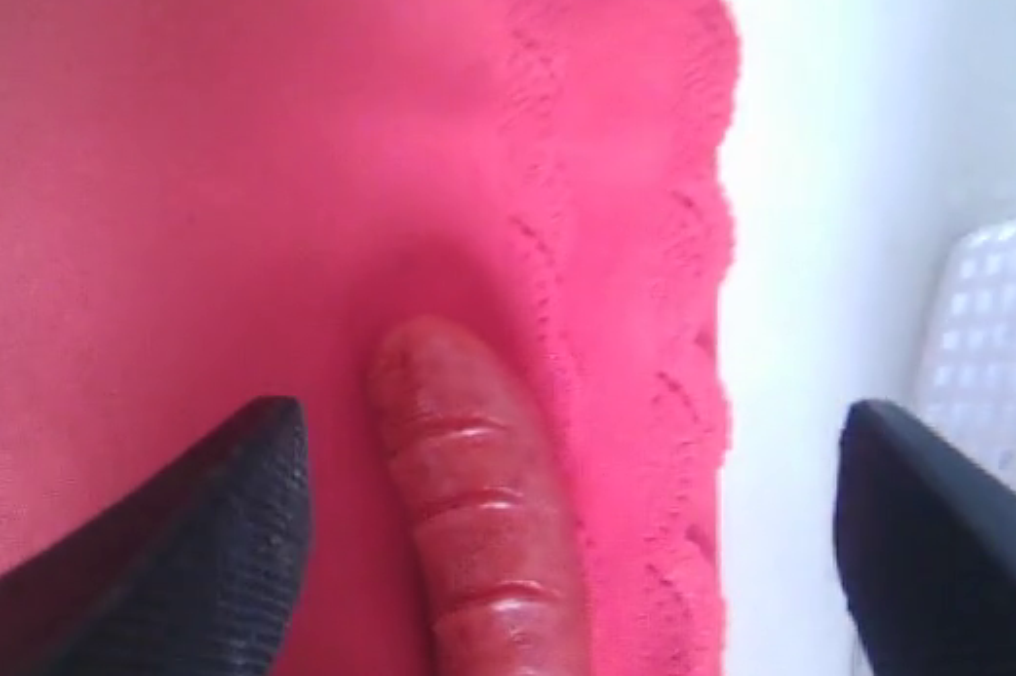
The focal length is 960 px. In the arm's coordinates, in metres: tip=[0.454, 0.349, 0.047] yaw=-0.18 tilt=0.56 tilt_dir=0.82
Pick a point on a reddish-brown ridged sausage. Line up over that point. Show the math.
Reddish-brown ridged sausage: pixel (465, 523)
Where the gripper would land: (481, 421)
Gap right in the picture ≈ -0.002 m
Gap up in the picture ≈ -0.017 m
Picture right, in the arm's axes = (cos(yaw), sin(yaw)) = (cos(-0.18), sin(-0.18)) = (0.984, -0.179)
Picture up, in the arm's axes = (-sin(yaw), cos(yaw)) = (0.179, 0.984)
Move = gap right × picture right + gap up × picture up = -0.002 × (0.984, -0.179) + (-0.017) × (0.179, 0.984) = (-0.005, -0.016) m
Goal = tip + move = (0.454, 0.349) + (-0.005, -0.016) = (0.449, 0.333) m
Distance to move = √((-0.005)² + (-0.016)²) = 0.017 m
Lined up before moving (within 0.02 m)? 0.017 < 0.02, so yes
